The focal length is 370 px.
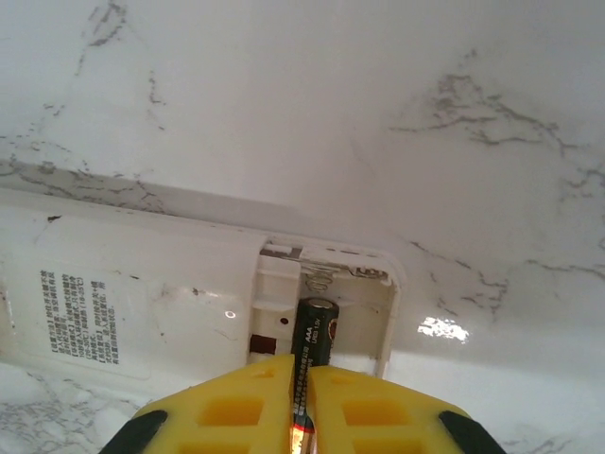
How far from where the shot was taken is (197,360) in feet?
0.313

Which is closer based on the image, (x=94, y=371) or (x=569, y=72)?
(x=569, y=72)

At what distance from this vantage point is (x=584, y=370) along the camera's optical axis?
0.311ft

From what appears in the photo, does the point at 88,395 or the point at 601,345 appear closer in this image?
the point at 601,345

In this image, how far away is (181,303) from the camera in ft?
0.299

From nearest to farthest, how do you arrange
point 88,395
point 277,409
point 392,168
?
1. point 277,409
2. point 392,168
3. point 88,395

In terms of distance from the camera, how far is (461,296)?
95mm

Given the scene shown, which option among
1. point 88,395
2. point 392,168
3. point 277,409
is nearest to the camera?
point 277,409

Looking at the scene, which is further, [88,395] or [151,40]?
[88,395]

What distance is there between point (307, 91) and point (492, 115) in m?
0.042

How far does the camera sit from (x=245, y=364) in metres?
0.093

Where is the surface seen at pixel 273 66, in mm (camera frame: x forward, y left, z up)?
(87, 7, 38)

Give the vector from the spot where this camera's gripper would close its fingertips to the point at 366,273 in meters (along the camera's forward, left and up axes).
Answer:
(0.001, -0.015, 0.025)

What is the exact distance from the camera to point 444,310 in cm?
9.7

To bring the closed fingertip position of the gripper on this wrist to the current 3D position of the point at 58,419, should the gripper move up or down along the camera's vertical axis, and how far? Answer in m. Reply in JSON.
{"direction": "down", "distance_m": 0.034}

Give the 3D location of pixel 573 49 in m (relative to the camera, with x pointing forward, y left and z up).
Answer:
(0.076, -0.056, 0.037)

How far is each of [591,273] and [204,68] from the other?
4.15 inches

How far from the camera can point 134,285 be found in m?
0.092

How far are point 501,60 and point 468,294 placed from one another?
55 mm

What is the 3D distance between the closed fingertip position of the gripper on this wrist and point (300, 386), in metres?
0.005

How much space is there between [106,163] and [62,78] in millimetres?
24

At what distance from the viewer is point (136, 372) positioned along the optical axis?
10.0 centimetres

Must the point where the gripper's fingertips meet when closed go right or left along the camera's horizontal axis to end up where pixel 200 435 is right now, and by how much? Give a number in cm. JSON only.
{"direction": "left", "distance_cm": 1.6}

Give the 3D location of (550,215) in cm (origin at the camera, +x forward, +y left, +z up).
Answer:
(8.6, -5.8, 0.3)

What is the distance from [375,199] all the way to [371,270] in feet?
0.059

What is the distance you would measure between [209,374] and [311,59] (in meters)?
0.082

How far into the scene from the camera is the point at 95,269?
0.305 ft
